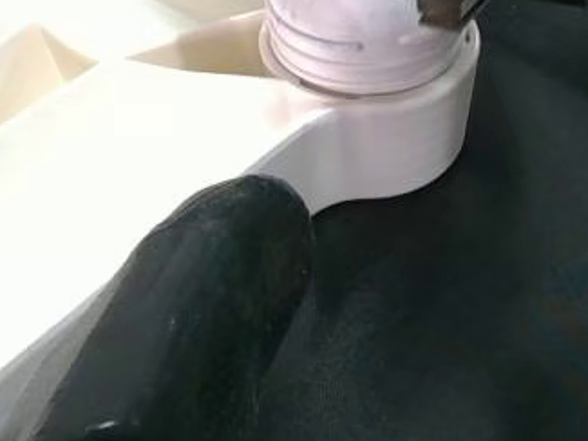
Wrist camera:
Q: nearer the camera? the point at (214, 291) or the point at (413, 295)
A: point at (214, 291)
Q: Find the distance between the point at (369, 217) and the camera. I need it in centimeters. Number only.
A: 17.6
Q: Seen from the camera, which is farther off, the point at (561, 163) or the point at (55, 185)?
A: point at (561, 163)
